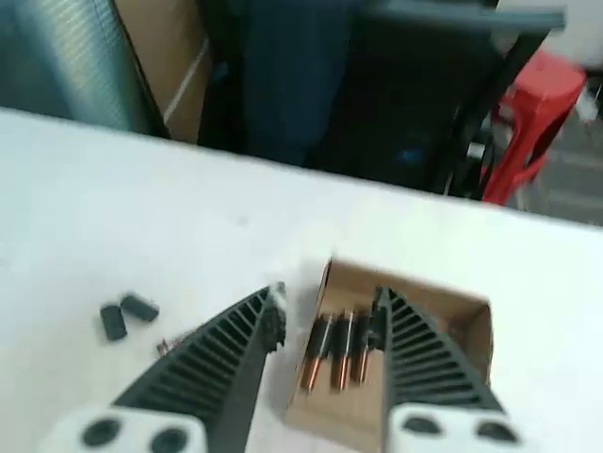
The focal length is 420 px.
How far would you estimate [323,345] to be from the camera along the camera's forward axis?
365 millimetres

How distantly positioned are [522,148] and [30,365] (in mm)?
1195

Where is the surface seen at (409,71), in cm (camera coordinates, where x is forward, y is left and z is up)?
(55.9, -12.9, 20.4)

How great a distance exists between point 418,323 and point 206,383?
54mm

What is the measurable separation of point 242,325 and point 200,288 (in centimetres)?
30.6

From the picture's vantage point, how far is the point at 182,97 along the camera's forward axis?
136.1cm

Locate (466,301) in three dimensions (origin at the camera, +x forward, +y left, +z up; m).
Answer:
(0.367, -0.134, -0.064)

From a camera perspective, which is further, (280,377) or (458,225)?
(458,225)

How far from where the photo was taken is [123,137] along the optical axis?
1.683ft

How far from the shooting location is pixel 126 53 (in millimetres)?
1040

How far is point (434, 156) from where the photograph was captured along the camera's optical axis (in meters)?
0.72

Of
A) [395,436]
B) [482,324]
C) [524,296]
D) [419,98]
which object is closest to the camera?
[395,436]

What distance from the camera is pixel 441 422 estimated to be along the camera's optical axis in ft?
0.25

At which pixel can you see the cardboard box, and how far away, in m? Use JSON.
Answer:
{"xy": [466, 331], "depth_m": 0.376}

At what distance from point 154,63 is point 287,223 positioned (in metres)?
0.93

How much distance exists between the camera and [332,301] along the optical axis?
398 mm

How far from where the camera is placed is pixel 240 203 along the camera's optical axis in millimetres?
461

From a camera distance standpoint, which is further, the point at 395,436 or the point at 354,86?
the point at 354,86
